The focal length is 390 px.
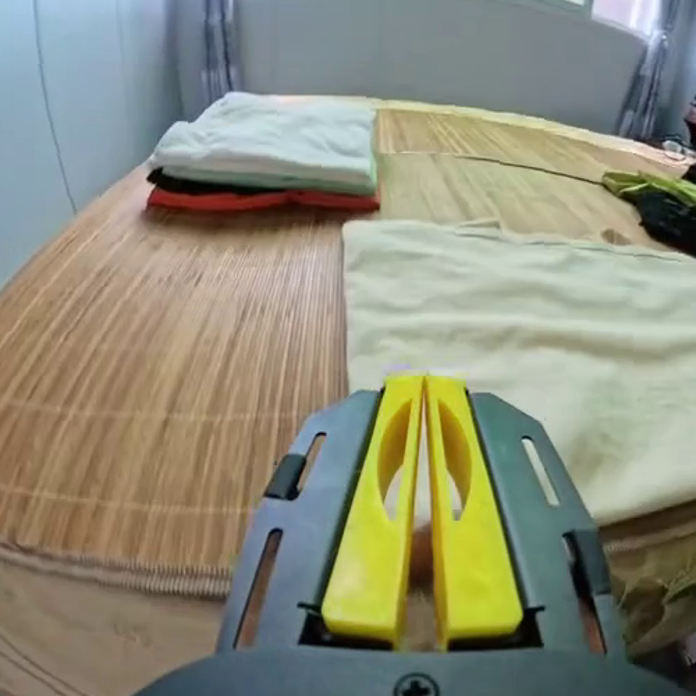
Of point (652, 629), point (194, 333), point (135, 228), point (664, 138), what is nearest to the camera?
point (652, 629)

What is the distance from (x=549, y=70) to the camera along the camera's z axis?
5.822ft

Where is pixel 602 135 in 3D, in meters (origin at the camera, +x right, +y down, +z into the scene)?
(1.003, -0.918, 1.283)

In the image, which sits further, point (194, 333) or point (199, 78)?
point (199, 78)

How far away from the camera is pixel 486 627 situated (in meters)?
0.05

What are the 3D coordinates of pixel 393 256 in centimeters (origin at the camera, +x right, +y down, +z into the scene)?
(4.1, -8.5, 36.0)

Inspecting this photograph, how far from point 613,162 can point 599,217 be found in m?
0.62

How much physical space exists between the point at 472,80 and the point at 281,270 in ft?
7.14

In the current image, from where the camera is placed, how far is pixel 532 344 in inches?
10.70

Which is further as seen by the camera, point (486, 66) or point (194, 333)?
point (486, 66)

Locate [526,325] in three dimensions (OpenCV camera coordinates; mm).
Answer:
(139, -20, 286)

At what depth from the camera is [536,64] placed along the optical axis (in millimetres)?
1761

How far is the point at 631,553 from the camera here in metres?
0.17

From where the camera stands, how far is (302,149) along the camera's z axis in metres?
0.53

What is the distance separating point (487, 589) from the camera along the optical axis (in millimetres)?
59

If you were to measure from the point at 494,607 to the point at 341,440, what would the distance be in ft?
0.18

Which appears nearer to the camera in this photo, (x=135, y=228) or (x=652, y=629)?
(x=652, y=629)

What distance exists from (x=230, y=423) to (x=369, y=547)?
19.4 centimetres

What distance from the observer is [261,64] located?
71.94 inches

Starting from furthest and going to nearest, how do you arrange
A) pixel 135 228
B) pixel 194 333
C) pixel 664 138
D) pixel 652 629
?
1. pixel 664 138
2. pixel 135 228
3. pixel 194 333
4. pixel 652 629

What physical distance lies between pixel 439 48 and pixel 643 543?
2.37 metres

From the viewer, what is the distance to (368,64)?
183.1cm

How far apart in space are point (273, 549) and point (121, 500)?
0.589 ft
